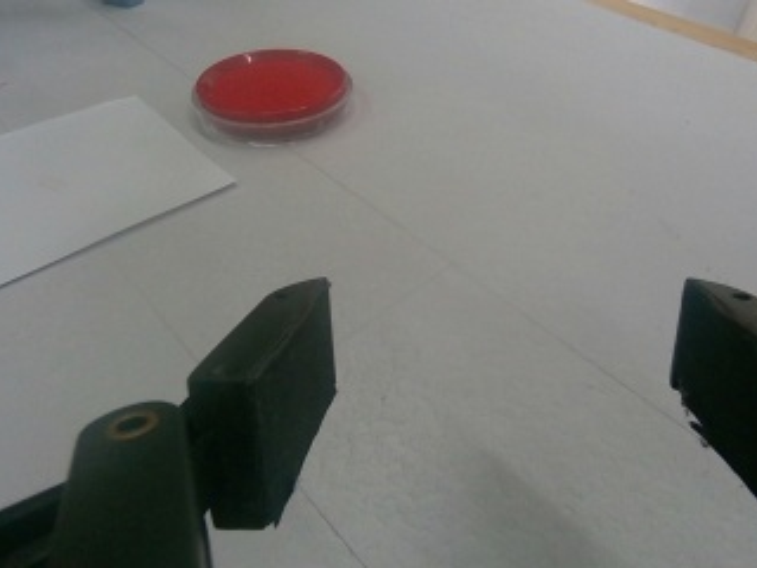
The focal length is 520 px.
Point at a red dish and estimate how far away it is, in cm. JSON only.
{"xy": [273, 91], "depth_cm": 25.8}
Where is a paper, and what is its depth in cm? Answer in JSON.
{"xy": [67, 181], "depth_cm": 21.9}
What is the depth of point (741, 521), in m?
0.137
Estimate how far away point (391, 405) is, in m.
0.155
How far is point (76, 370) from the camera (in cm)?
15.7
